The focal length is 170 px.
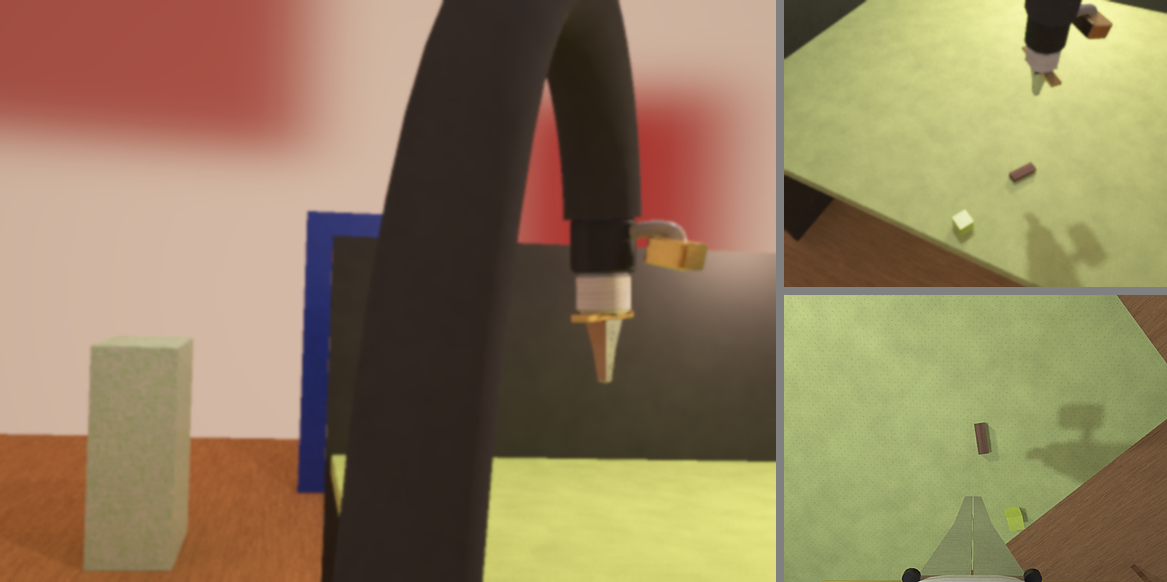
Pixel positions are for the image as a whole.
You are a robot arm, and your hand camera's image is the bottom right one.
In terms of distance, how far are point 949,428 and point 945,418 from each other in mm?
19

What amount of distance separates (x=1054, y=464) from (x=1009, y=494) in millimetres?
108

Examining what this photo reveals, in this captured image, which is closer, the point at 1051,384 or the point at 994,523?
the point at 1051,384

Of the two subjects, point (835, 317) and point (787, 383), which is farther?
point (787, 383)

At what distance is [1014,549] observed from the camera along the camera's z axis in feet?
3.658

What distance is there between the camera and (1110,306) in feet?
0.937

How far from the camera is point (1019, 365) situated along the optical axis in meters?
0.306

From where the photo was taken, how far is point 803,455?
348 mm

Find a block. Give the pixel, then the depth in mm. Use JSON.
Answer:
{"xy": [981, 438], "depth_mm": 317}

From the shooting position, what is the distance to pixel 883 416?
32.9 centimetres

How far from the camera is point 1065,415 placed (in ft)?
1.048

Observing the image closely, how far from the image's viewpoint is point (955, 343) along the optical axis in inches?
11.91

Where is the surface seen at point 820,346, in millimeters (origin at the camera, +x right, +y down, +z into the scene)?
(-277, -166, 309)

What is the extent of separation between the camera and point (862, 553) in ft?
1.265

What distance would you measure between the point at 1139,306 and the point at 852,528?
57.14 inches

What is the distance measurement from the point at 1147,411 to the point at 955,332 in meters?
0.371

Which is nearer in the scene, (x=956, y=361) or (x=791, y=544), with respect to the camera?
(x=956, y=361)

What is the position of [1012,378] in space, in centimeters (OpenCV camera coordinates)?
(6.6, -10.7, 31.0)
